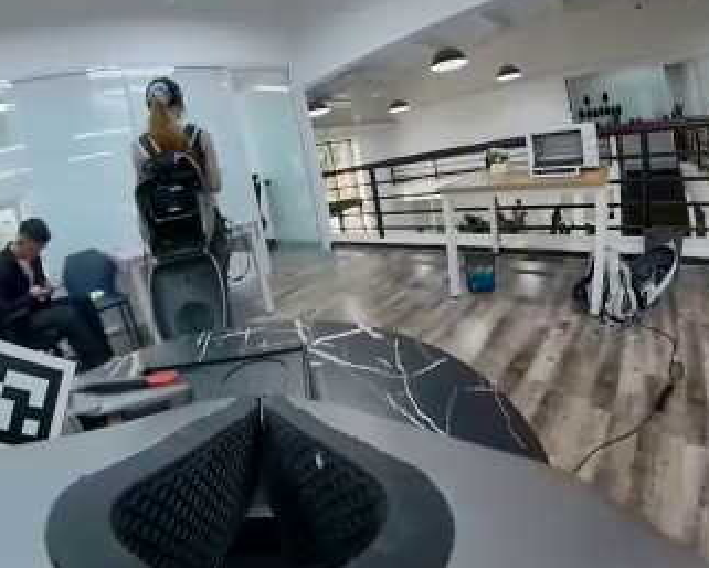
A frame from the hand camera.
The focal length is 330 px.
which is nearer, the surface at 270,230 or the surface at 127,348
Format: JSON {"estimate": "surface at 127,348"}
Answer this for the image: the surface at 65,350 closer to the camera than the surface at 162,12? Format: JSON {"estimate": true}
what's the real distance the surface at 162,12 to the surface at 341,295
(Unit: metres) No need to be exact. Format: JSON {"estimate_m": 3.2}
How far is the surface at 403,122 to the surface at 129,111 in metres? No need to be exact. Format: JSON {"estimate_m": 4.2}
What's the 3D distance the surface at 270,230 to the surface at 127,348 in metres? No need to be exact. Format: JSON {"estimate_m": 2.8}
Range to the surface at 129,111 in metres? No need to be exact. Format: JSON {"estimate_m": 2.2}
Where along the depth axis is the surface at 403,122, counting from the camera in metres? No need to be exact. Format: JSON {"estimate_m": 5.1}
